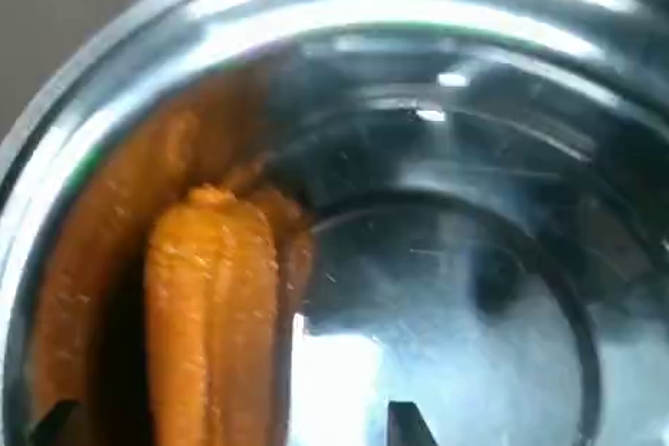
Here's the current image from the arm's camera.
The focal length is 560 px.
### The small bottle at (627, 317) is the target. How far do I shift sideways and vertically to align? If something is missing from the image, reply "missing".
missing

